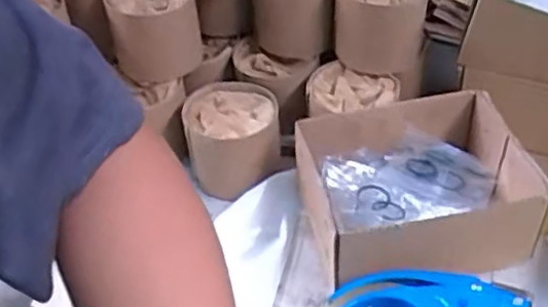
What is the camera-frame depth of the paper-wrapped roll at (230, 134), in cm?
70.0
